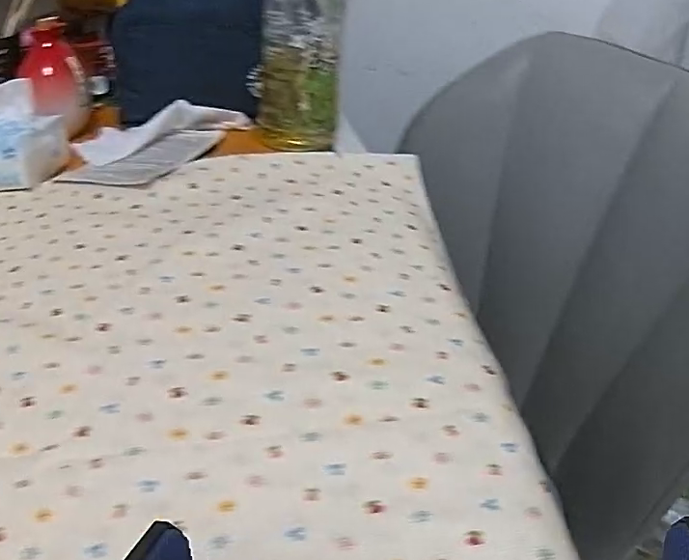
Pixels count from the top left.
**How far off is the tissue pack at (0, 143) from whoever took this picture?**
49.5 centimeters

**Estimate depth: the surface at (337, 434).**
28.8 centimeters

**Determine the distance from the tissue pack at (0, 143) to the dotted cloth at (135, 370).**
33.4 centimeters

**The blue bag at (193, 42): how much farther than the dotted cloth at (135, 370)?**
29.6 centimeters

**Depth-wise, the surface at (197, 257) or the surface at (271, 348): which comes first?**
the surface at (271, 348)

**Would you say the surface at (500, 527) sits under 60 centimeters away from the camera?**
yes

